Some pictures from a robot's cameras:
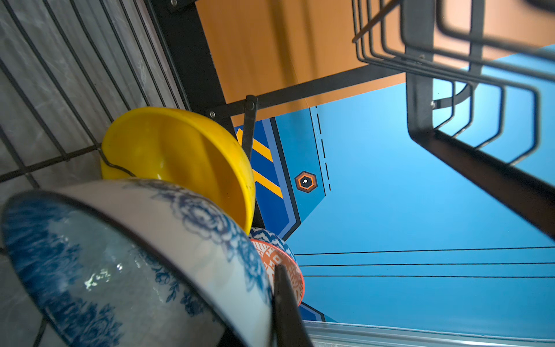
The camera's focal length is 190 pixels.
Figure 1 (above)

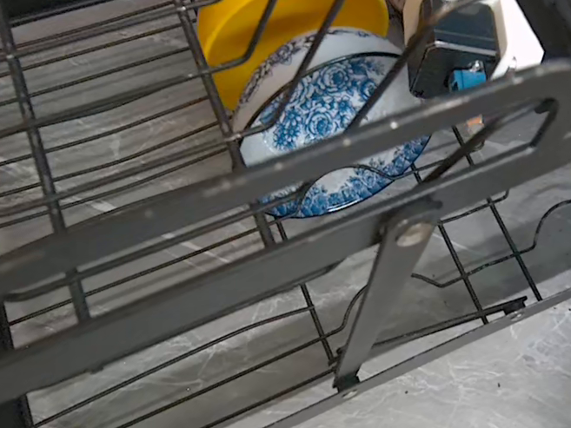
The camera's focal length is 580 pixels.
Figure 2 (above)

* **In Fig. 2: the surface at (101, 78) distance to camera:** 42 centimeters
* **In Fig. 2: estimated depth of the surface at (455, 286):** 35 centimeters
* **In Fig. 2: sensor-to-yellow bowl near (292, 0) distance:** 31 centimeters
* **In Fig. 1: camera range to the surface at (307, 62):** 31 centimeters
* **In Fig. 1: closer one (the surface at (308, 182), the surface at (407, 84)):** the surface at (407, 84)
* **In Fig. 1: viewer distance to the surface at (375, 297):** 48 centimeters
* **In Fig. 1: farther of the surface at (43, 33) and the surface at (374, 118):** the surface at (374, 118)
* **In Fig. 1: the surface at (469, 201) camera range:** 34 centimeters
